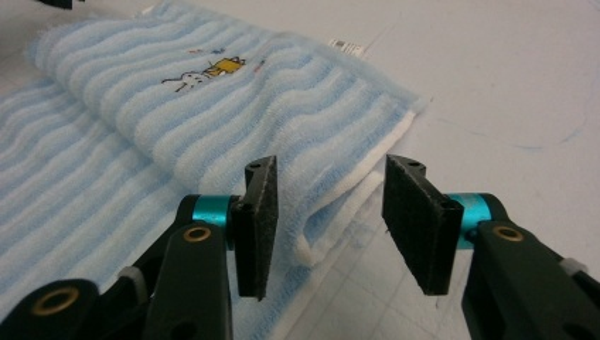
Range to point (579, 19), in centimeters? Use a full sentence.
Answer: From the viewpoint of this photo, point (579, 19) is 21.9 centimeters away.
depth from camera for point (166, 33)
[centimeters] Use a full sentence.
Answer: In this image, the depth of point (166, 33) is roughly 23.2 centimeters.
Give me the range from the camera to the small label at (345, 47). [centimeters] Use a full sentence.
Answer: In this image, the depth of the small label at (345, 47) is roughly 22.5 centimeters.
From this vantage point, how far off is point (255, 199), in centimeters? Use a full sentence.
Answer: The range from the camera to point (255, 199) is 7.8 centimeters.
